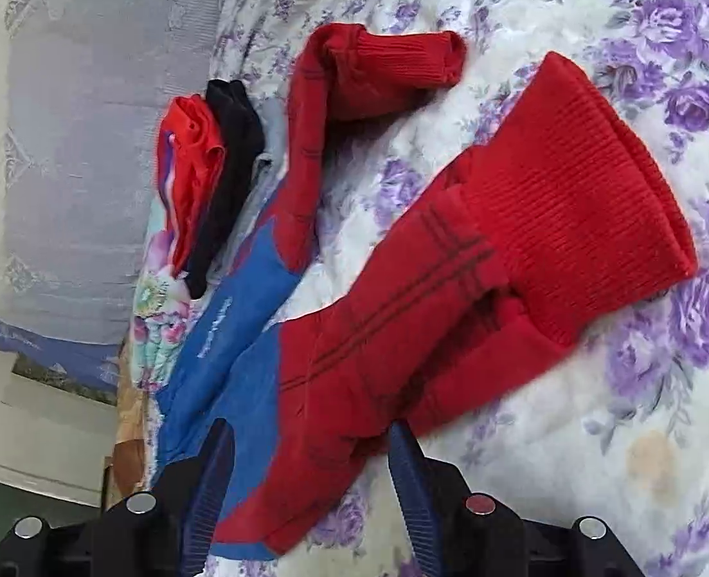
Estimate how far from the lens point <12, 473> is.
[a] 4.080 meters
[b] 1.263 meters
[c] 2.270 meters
[b]
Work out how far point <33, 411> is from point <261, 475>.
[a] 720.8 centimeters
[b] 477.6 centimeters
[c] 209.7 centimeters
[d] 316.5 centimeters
[c]
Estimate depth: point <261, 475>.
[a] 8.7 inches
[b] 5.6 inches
[a]
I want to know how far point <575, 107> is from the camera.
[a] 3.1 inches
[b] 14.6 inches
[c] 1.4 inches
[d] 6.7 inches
[a]
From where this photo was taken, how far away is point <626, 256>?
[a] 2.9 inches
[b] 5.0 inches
[a]
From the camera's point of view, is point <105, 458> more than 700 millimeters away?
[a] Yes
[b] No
[a]
